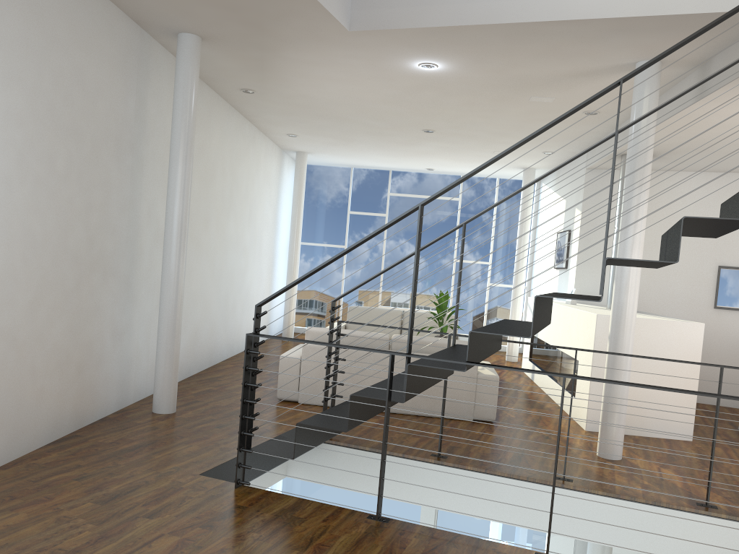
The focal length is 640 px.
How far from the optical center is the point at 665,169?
20.2 feet

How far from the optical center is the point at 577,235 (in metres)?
6.56

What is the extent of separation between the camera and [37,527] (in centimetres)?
233

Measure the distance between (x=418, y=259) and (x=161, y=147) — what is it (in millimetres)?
2526

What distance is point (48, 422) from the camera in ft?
10.8

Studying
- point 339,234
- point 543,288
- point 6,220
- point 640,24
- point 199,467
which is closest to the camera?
point 6,220

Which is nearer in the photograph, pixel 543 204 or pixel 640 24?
pixel 640 24

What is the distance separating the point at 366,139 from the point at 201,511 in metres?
5.06

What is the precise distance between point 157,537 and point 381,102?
3.96m

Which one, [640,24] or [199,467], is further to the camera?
[640,24]

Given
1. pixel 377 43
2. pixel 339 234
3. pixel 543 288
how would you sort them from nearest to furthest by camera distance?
1. pixel 377 43
2. pixel 543 288
3. pixel 339 234

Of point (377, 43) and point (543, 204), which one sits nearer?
point (377, 43)

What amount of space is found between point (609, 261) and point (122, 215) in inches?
111

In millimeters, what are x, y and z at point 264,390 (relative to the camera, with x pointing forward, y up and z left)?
(5048, -898, 835)

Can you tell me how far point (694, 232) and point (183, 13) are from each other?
117 inches

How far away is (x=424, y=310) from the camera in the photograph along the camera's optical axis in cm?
906

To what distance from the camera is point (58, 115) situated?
10.4 ft

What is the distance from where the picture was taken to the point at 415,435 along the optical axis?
407 cm

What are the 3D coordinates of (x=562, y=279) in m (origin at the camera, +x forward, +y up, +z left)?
(7.05, -0.02, -2.12)

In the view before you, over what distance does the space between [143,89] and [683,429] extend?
14.2ft

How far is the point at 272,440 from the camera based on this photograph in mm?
3110

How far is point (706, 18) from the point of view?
318 centimetres

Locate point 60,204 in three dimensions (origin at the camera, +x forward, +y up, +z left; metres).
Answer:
(3.25, 0.37, 1.57)
